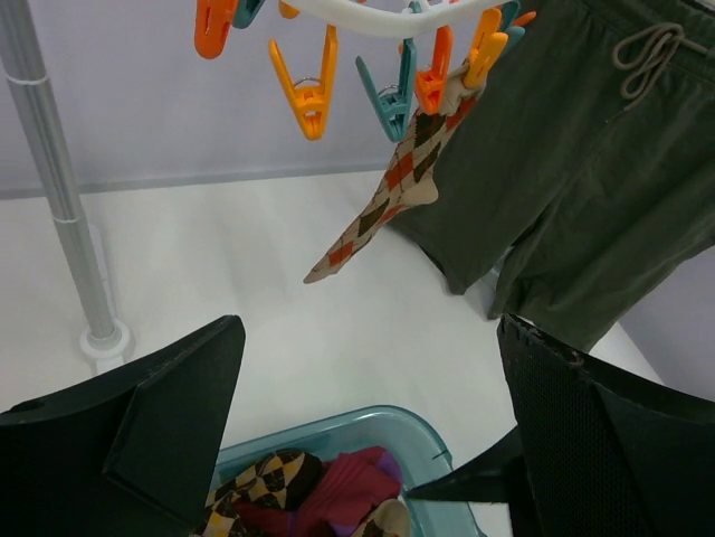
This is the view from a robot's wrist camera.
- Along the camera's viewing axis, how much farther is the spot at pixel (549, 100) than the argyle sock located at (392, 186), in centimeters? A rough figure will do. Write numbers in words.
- Nine centimetres
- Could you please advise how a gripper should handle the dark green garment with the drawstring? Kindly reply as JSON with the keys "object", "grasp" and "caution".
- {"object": "dark green garment with a drawstring", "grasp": "pinch the fabric gently at the waistband", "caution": "avoid snagging or pulling on the drawstring"}
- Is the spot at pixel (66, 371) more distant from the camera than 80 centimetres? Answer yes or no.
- No
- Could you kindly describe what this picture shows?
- A gripper is over a teal tub of colourful fabric items, with an argyle sock hanging from a rack of orange and teal clothespins and a dark green garment with a drawstring at the right.
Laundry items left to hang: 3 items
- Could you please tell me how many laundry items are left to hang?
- There are 3 items left to hang.
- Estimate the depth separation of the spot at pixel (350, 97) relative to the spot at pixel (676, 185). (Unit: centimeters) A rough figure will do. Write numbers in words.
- Twenty-five centimetres
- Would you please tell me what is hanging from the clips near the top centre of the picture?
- It is an argyle-patterned sock.
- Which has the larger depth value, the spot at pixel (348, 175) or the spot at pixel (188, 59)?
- The spot at pixel (348, 175)
